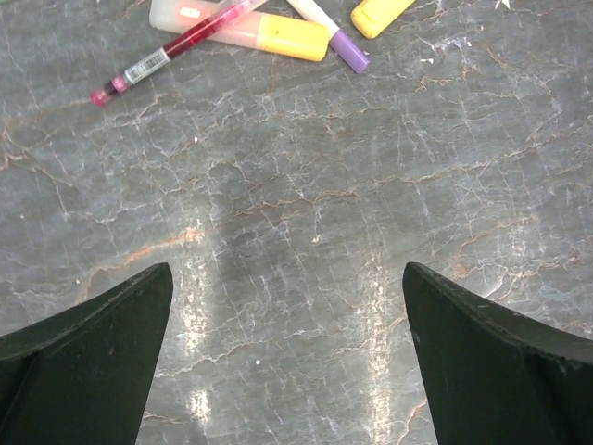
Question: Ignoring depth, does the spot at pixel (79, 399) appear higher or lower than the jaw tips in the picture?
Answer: Lower

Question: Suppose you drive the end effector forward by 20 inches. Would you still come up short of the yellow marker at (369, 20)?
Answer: No

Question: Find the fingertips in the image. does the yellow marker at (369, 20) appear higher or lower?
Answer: Higher

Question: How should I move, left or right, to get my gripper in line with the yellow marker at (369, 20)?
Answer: Right

